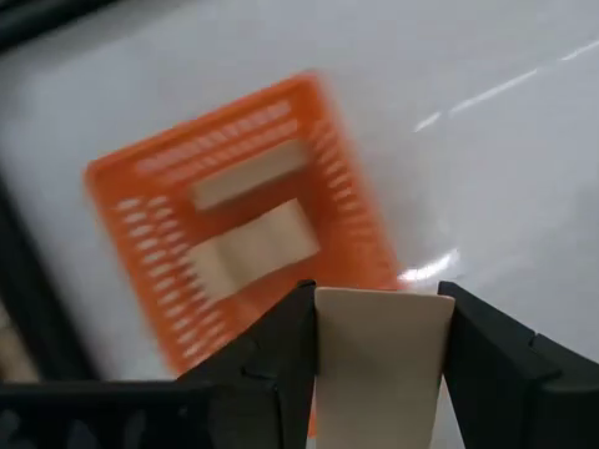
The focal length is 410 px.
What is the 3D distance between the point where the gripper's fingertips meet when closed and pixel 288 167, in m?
0.112

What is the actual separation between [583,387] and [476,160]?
0.196 meters

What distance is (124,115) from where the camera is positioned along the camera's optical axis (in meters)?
0.243

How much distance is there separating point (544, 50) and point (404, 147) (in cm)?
9.9

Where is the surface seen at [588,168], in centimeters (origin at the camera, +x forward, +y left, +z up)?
(22.1, -17.0, 3.3)

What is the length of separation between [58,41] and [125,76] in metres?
0.042

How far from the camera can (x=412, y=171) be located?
0.754ft

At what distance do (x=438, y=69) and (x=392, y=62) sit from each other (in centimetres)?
2.7

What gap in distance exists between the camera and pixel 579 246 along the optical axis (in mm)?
224

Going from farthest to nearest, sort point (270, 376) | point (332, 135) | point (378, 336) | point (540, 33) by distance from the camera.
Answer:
1. point (540, 33)
2. point (332, 135)
3. point (378, 336)
4. point (270, 376)

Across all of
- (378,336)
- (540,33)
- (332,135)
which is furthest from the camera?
(540,33)

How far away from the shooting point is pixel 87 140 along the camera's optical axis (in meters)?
0.246

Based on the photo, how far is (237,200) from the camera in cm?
22.3

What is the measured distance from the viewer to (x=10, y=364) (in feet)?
0.828

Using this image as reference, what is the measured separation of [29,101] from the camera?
24.7 centimetres

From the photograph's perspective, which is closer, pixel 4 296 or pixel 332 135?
pixel 332 135

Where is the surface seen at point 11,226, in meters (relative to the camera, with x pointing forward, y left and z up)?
(0.245, 0.162, -0.001)

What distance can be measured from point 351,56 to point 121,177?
0.138 m

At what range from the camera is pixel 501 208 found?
0.744 ft

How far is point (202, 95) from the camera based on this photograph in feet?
0.782

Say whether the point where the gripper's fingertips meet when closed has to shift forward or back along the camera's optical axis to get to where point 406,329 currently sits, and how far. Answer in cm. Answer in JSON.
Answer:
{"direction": "back", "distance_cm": 2.2}

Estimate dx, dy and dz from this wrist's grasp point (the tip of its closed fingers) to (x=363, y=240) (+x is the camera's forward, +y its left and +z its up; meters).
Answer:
(0.121, -0.016, 0.011)

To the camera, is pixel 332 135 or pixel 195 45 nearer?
pixel 332 135

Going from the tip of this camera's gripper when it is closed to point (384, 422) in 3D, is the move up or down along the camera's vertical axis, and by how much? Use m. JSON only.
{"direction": "down", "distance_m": 0.026}

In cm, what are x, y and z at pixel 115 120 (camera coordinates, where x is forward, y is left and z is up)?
(24.4, 10.5, 6.0)

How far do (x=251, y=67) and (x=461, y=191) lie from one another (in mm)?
140
